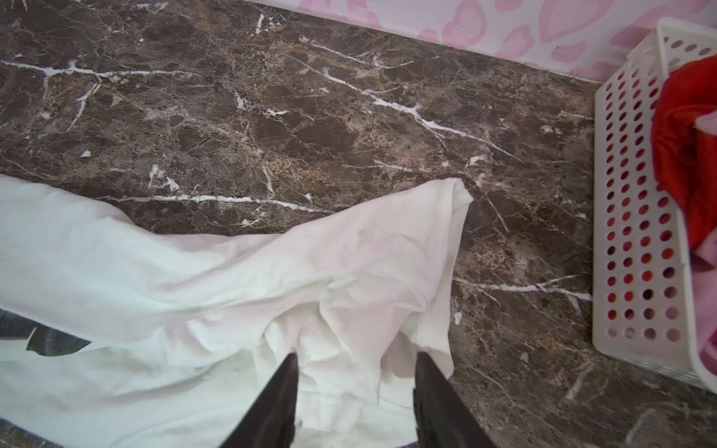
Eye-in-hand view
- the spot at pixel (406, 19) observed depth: 37.4 cm
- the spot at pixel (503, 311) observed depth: 24.8 cm
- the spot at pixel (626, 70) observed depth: 29.1 cm
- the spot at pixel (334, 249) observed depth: 21.7 cm
